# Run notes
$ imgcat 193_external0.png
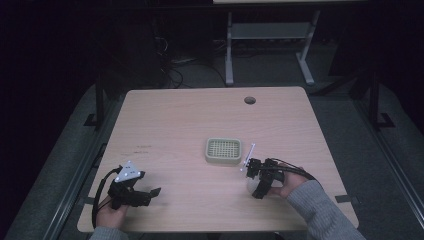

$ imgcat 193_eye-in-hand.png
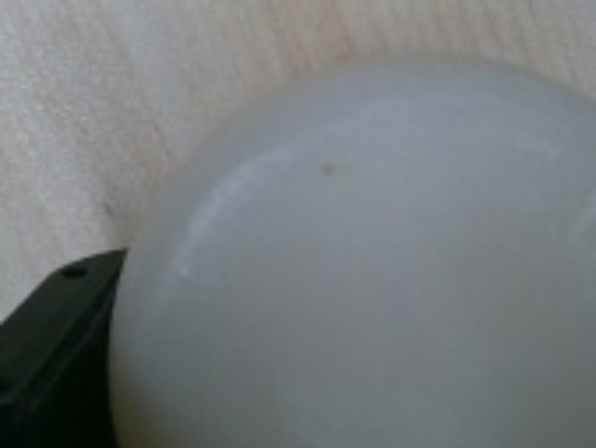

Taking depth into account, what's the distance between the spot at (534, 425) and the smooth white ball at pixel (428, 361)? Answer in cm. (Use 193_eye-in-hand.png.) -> 1.2 centimetres.
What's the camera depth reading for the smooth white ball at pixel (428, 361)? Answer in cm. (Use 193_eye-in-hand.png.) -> 6.8 centimetres.
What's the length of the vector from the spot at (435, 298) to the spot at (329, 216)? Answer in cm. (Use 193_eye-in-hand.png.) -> 1.2 centimetres.
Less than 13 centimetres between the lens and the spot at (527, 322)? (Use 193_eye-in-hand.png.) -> Yep.
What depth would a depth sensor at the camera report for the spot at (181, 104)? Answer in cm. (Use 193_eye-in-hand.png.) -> 10.5 centimetres.
